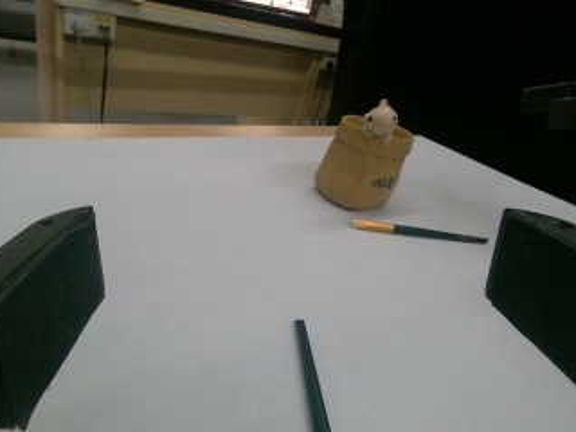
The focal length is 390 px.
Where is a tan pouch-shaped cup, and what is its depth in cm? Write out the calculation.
Location: (360, 166)
Endpoints: (330, 147), (398, 179)
Size in the image = sqrt((398 - 330)^2 + (179 - 147)^2) = 75 px
Actual size: about 7.6 cm
Distance from the camera = focal length * actual size / size in the image = 390 * 7.6 / 75 = 39.5 cm
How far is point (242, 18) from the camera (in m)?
1.45
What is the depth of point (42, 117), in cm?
171.5
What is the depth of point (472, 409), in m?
0.21
